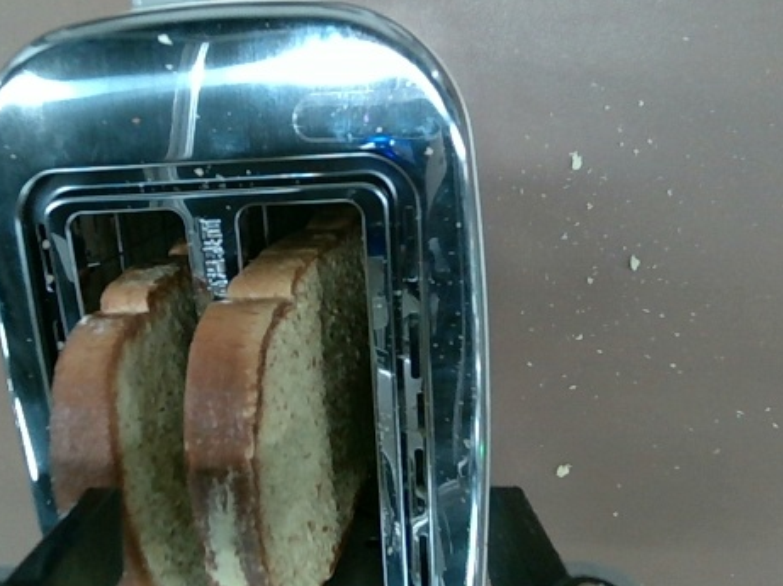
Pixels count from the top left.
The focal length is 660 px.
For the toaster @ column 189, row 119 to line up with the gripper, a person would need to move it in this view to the right.
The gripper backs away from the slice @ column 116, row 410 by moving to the right.
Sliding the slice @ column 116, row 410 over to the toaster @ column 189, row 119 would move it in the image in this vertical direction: up.
